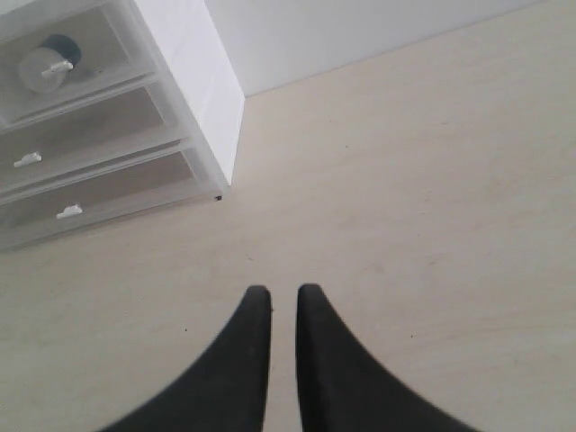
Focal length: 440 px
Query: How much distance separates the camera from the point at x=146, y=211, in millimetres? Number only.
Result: 505
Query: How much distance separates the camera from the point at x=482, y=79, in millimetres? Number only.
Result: 495
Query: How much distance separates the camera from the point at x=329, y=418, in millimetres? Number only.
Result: 64
